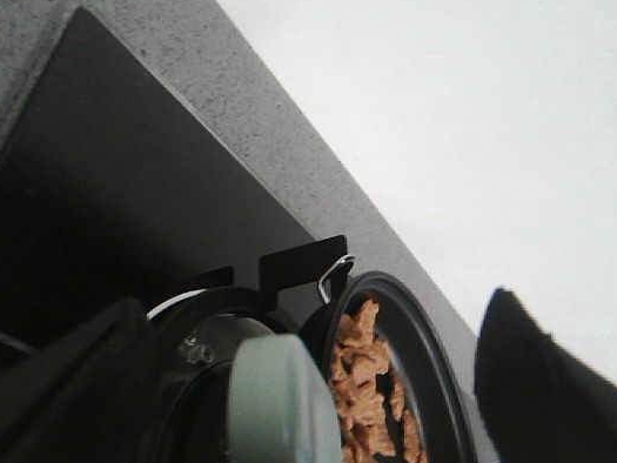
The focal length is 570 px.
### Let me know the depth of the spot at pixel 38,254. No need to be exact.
21cm

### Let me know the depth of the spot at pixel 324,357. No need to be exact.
20cm

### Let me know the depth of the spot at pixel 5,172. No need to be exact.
21cm

